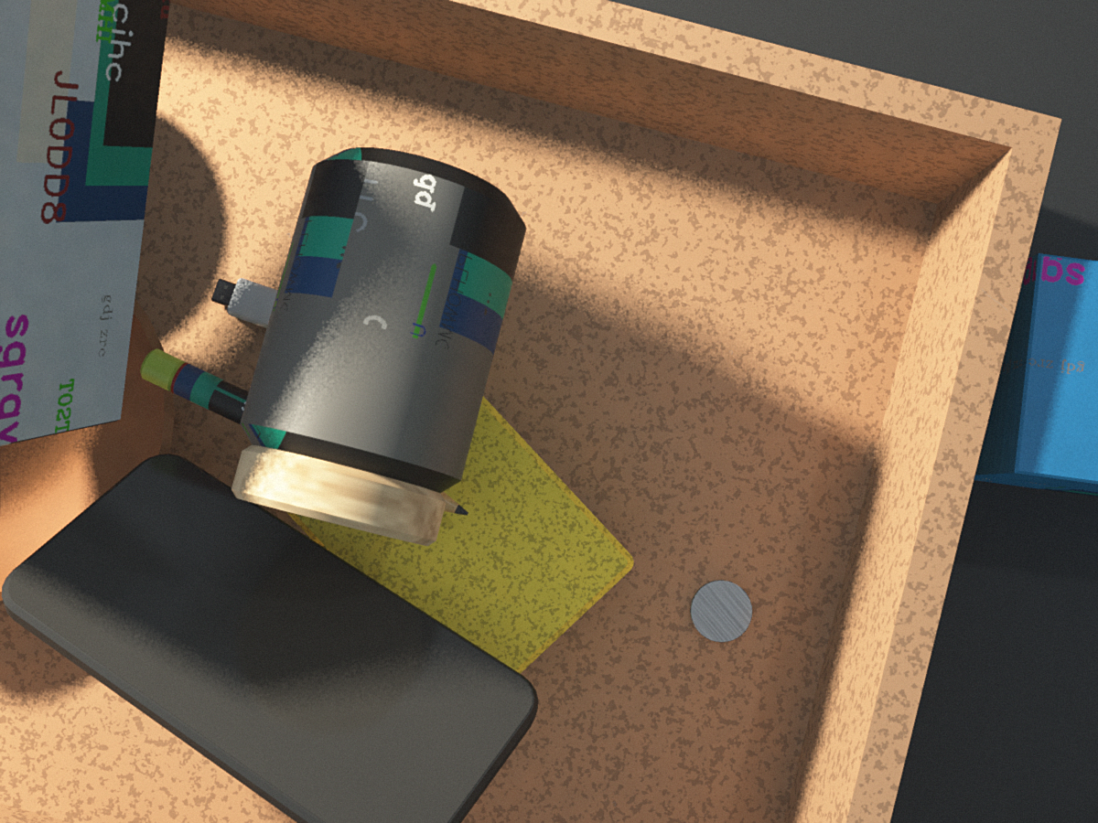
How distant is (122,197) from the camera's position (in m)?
0.343

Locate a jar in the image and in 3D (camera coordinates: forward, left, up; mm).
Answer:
(379, 343), at (336, 44, 18)

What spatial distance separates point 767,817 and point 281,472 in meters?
0.208

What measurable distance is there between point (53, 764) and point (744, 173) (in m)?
0.307

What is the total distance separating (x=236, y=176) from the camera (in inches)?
17.54

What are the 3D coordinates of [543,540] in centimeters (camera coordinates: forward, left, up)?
(40.7, 0.2, -4.1)

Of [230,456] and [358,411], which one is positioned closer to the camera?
[358,411]

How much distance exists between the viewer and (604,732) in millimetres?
433

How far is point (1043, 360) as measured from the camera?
37.9 cm

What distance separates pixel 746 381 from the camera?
1.448ft

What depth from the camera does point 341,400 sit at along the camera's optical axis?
334 mm

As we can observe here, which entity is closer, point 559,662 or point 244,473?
point 244,473

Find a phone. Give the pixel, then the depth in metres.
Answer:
[271,653], 0.371 metres

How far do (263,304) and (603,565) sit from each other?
14.3 cm

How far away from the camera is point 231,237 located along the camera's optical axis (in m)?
0.444

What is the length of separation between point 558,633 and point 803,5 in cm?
23.3

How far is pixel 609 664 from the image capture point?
1.426 feet

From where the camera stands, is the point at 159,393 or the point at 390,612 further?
the point at 159,393

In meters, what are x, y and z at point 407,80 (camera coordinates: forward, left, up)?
(0.448, 0.049, 0.115)
